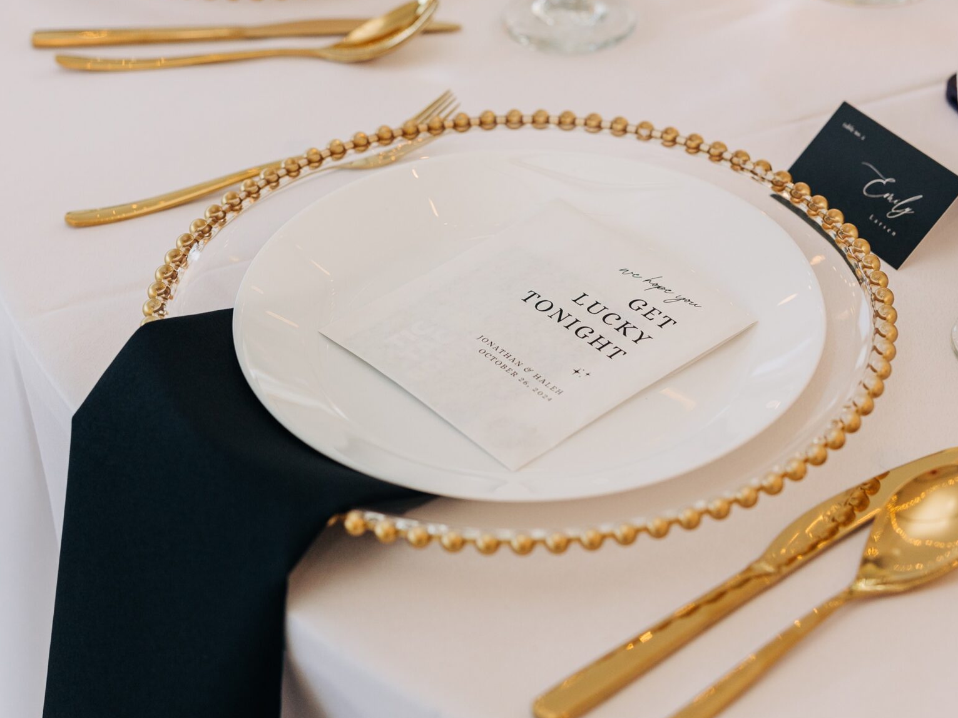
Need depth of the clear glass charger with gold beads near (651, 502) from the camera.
94.0cm from the camera.
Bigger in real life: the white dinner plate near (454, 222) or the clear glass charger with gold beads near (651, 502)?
It's the clear glass charger with gold beads.
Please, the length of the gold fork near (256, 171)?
I'd say 20.4cm.
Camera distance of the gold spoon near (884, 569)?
Roughly 92.4cm.
